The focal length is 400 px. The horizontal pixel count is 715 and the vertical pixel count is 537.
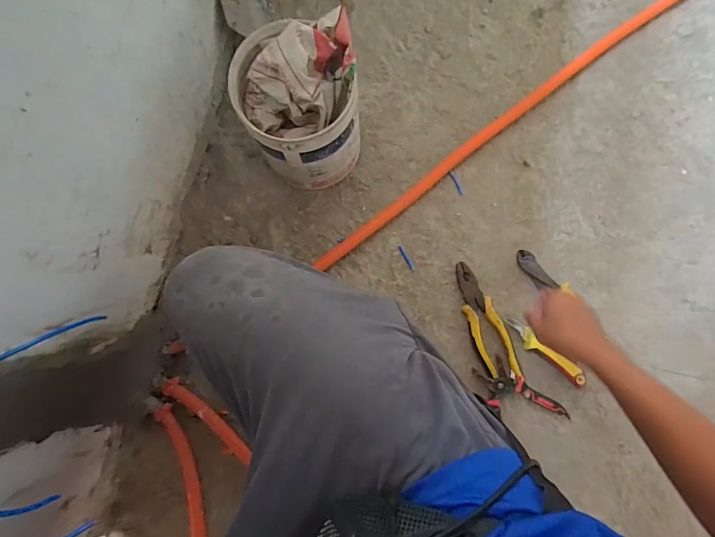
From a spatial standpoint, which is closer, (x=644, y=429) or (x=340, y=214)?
(x=644, y=429)

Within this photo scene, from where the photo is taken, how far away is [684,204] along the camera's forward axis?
0.682 metres

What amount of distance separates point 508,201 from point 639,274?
25.9 centimetres

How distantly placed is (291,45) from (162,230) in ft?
1.082

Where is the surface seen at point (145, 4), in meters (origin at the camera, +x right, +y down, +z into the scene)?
(-0.248, -0.311, 0.471)

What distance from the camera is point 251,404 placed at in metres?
0.409

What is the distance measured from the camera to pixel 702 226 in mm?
677

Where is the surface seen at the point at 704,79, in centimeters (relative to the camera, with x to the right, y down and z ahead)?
(65.1, -35.4, 71.0)

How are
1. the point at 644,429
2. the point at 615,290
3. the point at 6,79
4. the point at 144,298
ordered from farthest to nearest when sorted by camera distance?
1. the point at 615,290
2. the point at 144,298
3. the point at 644,429
4. the point at 6,79

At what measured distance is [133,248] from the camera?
56.1 centimetres

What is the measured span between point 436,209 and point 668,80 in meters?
0.509

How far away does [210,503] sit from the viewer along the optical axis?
2.160ft

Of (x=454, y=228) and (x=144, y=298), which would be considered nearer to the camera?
(x=144, y=298)

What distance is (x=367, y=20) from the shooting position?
2.415ft

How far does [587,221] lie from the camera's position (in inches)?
27.05

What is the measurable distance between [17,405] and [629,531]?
87.3cm

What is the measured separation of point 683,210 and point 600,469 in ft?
1.547

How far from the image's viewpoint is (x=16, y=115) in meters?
0.350

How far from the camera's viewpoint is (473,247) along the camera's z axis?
2.275 ft

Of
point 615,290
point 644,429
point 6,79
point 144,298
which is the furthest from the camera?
point 615,290

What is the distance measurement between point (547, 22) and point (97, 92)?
0.758m

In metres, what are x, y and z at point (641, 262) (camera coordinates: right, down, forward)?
(0.500, -0.011, 0.681)

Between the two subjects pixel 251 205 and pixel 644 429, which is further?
pixel 251 205
